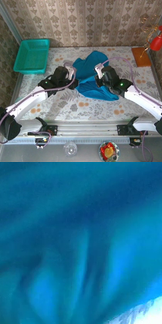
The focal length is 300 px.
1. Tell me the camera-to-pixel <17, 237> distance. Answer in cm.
Around 25.4 cm.
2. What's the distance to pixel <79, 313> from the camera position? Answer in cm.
Close to 29.1 cm.
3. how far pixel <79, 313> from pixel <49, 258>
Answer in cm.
Approximately 6.4 cm.
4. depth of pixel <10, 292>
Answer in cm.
Somewhere near 24.2 cm.
